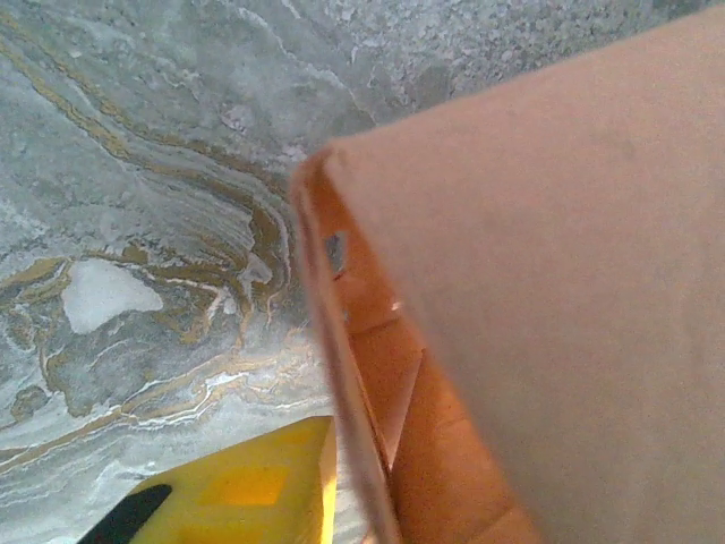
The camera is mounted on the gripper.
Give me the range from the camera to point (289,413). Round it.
Around 0.13 m
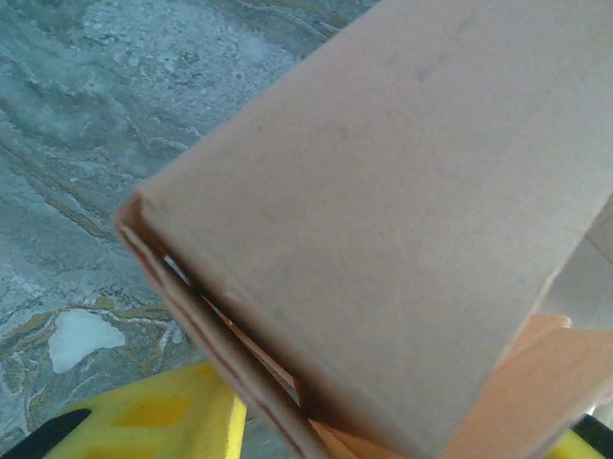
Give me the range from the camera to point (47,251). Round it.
Around 0.12 m
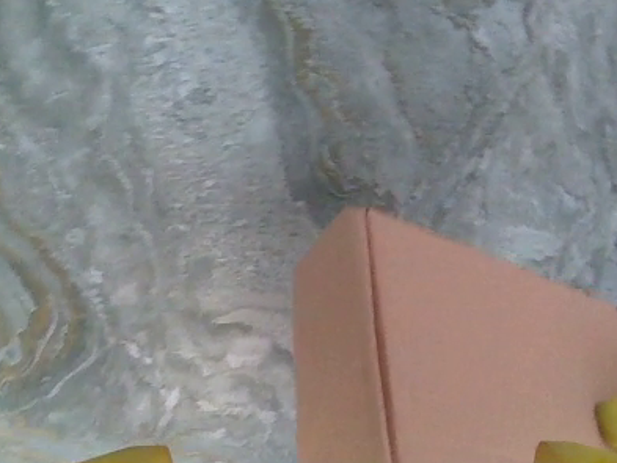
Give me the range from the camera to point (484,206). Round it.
Around 0.36 m
